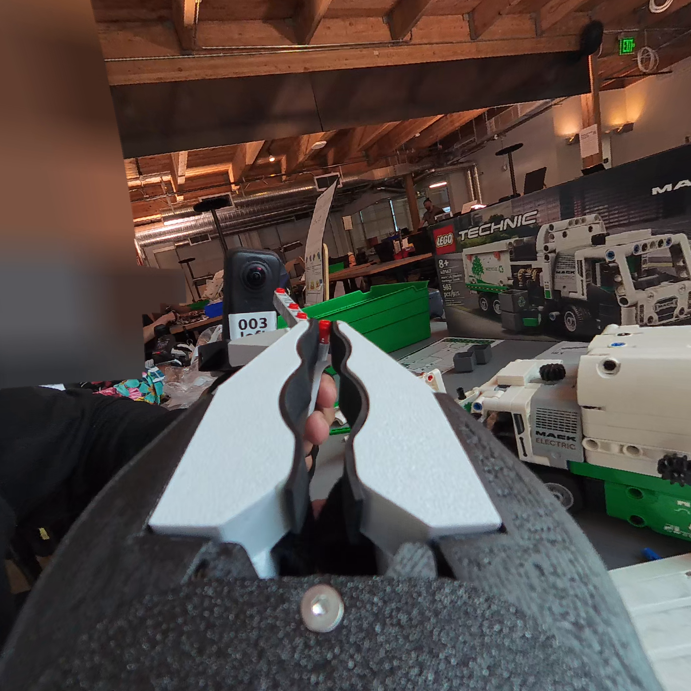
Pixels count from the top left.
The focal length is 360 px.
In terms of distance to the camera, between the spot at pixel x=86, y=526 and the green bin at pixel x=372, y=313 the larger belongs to the green bin at pixel x=372, y=313.
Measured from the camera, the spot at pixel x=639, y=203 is 37 cm away.
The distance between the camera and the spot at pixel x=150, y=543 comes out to 6 cm.
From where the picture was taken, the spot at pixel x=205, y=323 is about 279 cm away.
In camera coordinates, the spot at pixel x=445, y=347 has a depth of 59 cm.
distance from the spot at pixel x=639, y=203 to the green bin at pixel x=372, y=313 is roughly 34 cm
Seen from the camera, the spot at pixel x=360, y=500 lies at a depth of 7 cm.
